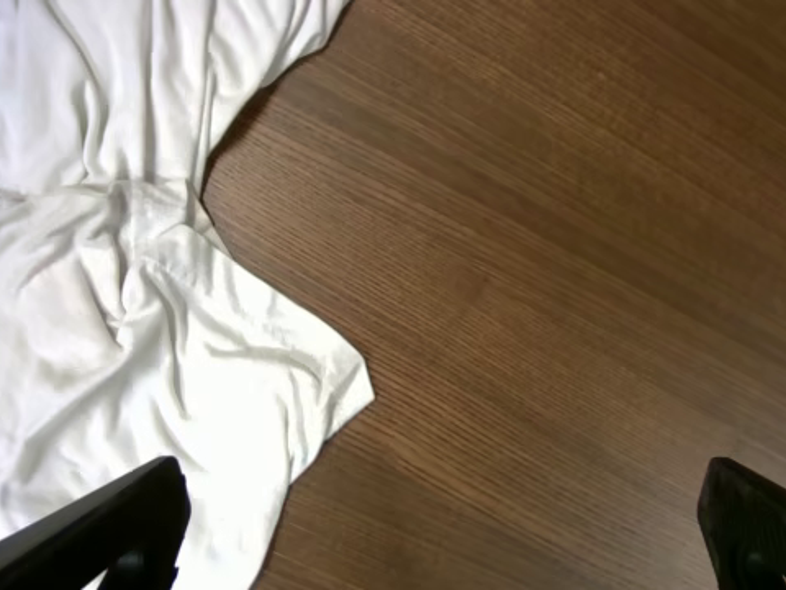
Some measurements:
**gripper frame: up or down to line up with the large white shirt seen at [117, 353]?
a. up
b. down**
b

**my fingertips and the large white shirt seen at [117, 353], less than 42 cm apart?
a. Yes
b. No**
a

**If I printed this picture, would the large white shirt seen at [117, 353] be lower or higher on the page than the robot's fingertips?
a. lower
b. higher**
b

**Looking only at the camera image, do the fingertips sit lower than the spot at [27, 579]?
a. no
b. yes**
a

